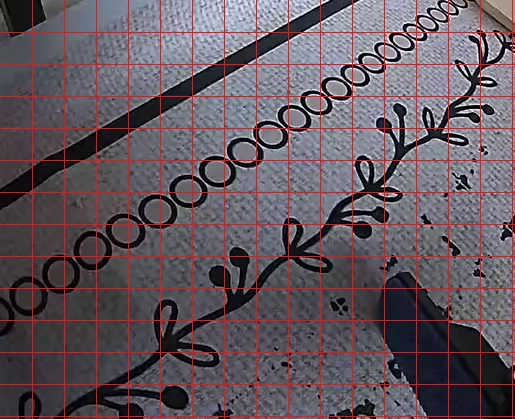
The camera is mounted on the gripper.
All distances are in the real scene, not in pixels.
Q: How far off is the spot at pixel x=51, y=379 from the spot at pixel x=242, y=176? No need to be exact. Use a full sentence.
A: Taking depth into account, the spot at pixel x=242, y=176 and the spot at pixel x=51, y=379 are 8 cm apart.
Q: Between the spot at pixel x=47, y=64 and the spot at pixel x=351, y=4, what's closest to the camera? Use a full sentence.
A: Measured from the camera, the closer of the spot at pixel x=47, y=64 and the spot at pixel x=351, y=4 is the spot at pixel x=47, y=64.
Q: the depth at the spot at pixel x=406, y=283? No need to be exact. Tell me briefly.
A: The spot at pixel x=406, y=283 sits 11 cm from the camera.
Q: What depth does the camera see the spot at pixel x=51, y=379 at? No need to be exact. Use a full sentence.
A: In camera coordinates, the spot at pixel x=51, y=379 has a depth of 10 cm.
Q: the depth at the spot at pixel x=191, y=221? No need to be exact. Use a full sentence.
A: The camera is separated from the spot at pixel x=191, y=221 by 13 cm.
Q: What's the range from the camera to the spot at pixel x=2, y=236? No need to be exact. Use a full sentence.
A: Judging by eye, the spot at pixel x=2, y=236 is 12 cm from the camera.
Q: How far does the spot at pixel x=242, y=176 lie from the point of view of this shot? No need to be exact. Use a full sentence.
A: The spot at pixel x=242, y=176 has a depth from the camera of 14 cm.
